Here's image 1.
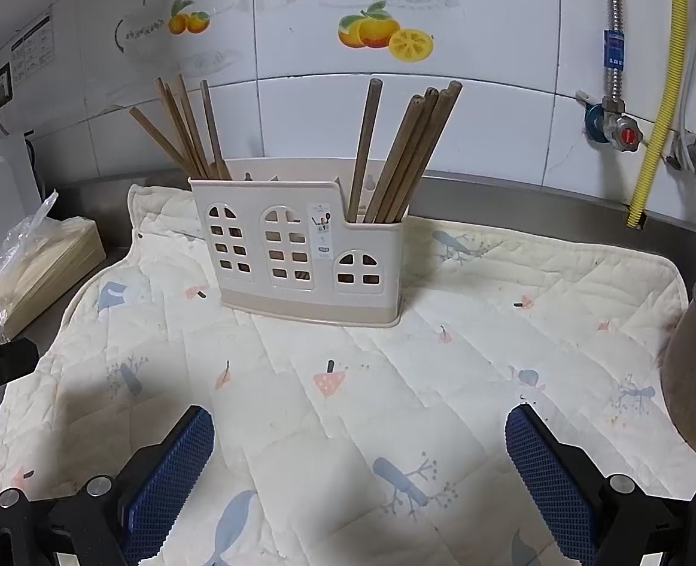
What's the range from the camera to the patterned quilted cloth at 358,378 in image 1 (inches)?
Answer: 11.5
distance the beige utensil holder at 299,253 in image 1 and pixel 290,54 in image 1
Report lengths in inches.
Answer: 9.2
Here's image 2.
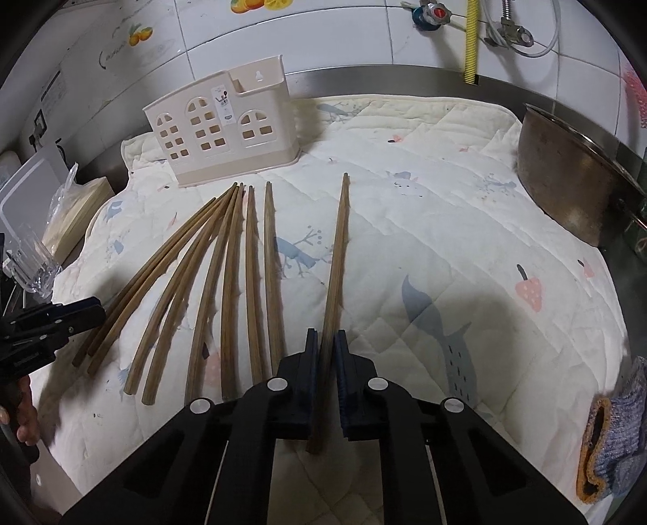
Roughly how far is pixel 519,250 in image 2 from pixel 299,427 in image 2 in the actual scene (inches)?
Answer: 7.6
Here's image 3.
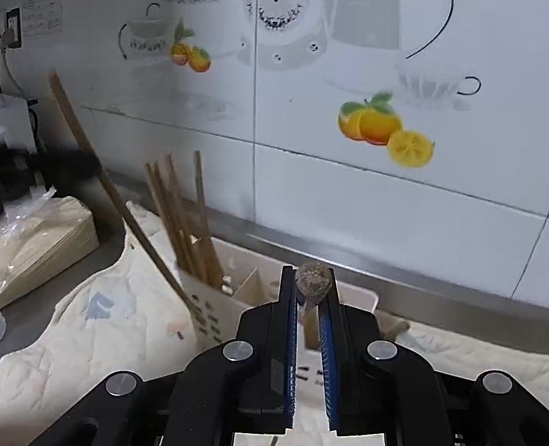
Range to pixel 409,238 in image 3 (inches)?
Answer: 15.1
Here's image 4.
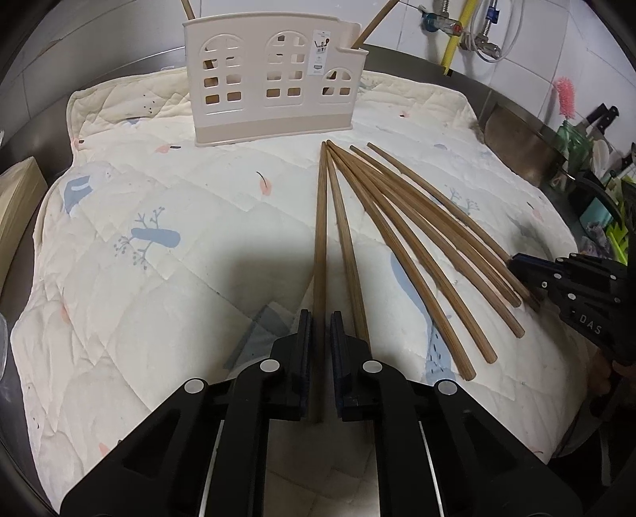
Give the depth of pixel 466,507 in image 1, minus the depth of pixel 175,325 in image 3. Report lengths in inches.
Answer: -10.9
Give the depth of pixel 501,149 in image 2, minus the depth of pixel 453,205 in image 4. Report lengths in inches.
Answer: 2.6
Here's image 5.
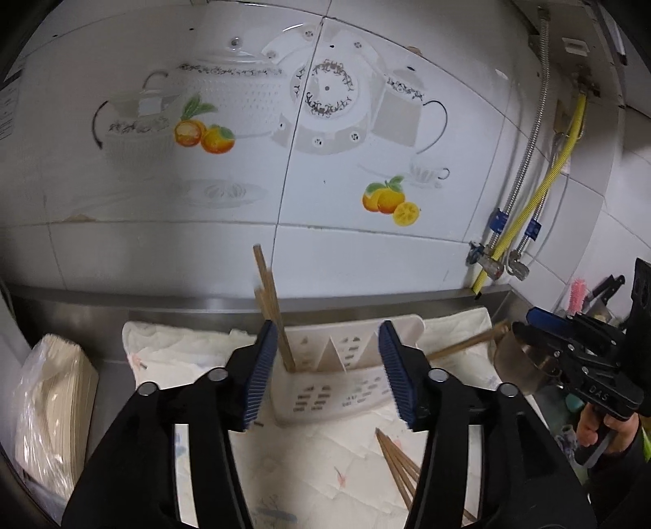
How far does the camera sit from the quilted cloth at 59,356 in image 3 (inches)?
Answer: 16.0
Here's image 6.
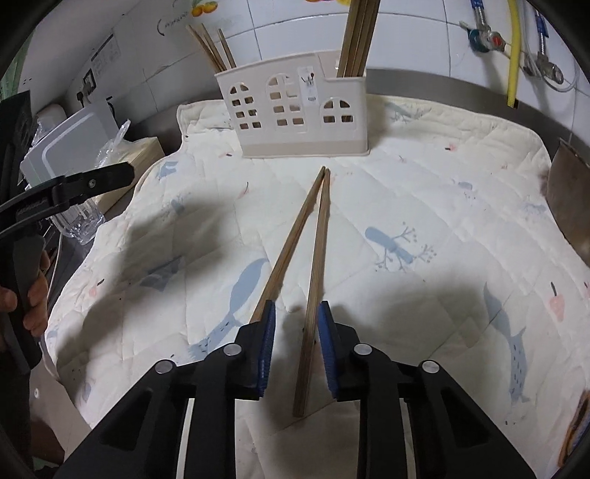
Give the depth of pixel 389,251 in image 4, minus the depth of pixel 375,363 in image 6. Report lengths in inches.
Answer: 3.6
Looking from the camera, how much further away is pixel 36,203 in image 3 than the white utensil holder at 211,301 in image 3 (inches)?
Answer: 5.6
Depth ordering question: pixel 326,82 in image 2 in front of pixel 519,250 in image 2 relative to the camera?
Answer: No.
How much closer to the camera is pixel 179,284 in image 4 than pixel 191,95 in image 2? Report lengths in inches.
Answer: 2.9
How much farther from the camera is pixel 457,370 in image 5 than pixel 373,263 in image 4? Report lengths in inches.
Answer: 10.8
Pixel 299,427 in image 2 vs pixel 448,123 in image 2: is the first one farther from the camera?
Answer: No.
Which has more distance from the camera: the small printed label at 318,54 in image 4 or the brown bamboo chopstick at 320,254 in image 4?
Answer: small printed label
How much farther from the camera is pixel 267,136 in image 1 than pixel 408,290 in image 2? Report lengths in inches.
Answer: 10.6
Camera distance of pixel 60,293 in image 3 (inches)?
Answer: 20.2
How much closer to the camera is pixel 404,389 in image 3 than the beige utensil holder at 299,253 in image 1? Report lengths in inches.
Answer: 9.7
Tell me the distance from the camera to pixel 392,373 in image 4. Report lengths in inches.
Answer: 2.9
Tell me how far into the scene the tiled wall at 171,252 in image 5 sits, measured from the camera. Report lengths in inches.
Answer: 10.0
